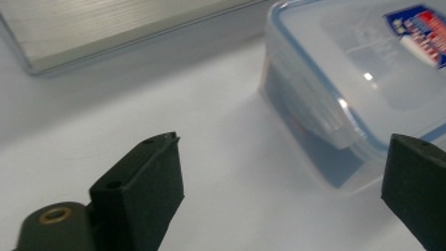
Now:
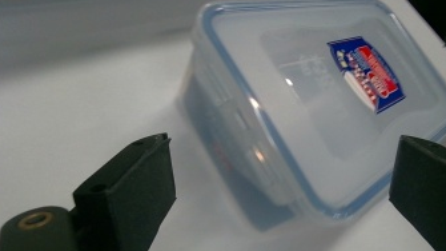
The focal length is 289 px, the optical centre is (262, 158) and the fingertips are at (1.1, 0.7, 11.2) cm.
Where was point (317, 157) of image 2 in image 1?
[374, 106]
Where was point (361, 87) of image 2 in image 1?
[420, 47]
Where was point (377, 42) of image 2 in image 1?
[442, 5]
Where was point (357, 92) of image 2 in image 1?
[416, 52]
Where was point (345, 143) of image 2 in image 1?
[404, 94]
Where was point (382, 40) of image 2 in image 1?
out of view
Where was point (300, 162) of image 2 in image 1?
[357, 110]
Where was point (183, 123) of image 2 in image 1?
[265, 105]
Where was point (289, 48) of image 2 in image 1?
[346, 25]
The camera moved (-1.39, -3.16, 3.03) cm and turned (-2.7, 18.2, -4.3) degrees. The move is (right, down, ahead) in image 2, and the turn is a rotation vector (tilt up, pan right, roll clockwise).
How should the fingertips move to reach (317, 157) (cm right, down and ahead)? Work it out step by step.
Match in image 1: (374, 106)
Lens distortion: small
Corrected for the turn = (374, 106) rotated by (2.7, -18.2, 4.3) degrees = (281, 101)
Parallax in y = 101 - 157 = -56 px
Pixels from centre = 101 - 158 = -57 px
Depth = (focal length * move down - pixels from centre * move ahead) / parallax = (289 * (-3.16) - (-57) * 3.03) / (-56) = (-913.24 - (-172.71)) / (-56) = -740.53 / (-56) = 13.2 cm
Right of the camera = (x - centre x) * depth / focal length = (317 - 262) * 13.2 / 289 = 2.5 cm
Down from the camera = (y - centre y) * depth / focal length = (157 - 158) * 13.2 / 289 = 0.0 cm
Offset = (right, down, depth) - fingertips = (2.5, 0.0, 13.2) - (1.1, 0.7, 11.2) = (1.4, -0.7, 2.0) cm
Between the fingers? no
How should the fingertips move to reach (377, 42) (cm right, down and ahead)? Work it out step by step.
Match in image 1: (442, 5)
Lens distortion: small
Corrected for the turn = (442, 5) rotated by (2.7, -18.2, 4.3) degrees = (345, 18)
Parallax in x = 345 - 377 = -32 px
Pixels from centre = 345 - 262 = 83 px
Depth = (focal length * move right - pixels from centre * move ahead) / parallax = (289 * (-1.39) - 83 * 3.03) / (-32) = (-401.71 - 251.49) / (-32) = -653.2 / (-32) = 20.4 cm
Right of the camera = (x - centre x) * depth / focal length = (377 - 262) * 20.4 / 289 = 8.1 cm
Down from the camera = (y - centre y) * depth / focal length = (42 - 158) * 20.4 / 289 = -8.2 cm
Offset = (right, down, depth) - fingertips = (8.1, -8.2, 20.4) - (1.1, 0.7, 11.2) = (7.0, -8.9, 9.2) cm
Between the fingers? no
